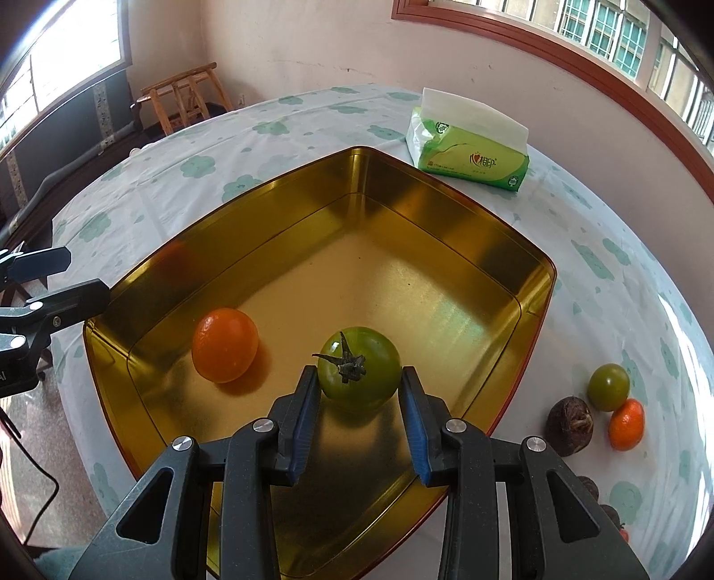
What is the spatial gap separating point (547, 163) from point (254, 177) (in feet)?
1.581

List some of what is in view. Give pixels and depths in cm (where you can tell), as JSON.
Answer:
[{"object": "green tomato", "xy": [362, 368], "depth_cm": 10.3}, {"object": "dark brown rough-skinned fruit", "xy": [570, 426], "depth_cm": 11.2}, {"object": "small orange mandarin", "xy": [627, 424]}]

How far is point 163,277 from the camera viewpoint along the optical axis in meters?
0.131

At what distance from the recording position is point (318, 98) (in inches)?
16.24

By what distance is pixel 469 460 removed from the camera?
6.0 centimetres

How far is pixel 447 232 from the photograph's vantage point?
0.197 meters

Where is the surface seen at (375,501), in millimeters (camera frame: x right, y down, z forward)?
(8, 99, 111)

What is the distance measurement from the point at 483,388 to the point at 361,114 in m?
0.421

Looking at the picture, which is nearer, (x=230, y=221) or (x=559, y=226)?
(x=230, y=221)

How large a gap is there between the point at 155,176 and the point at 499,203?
0.410 m

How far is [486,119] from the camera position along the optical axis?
22.3 cm

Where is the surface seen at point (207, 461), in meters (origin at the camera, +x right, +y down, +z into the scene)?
(-0.044, 0.046, 0.062)

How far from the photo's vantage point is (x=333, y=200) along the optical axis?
0.708 ft

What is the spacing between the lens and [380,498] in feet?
0.366

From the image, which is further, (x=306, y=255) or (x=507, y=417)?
(x=306, y=255)

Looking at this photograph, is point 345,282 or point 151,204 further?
point 151,204

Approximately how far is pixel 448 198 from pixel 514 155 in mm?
150

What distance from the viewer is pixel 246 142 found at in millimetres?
289
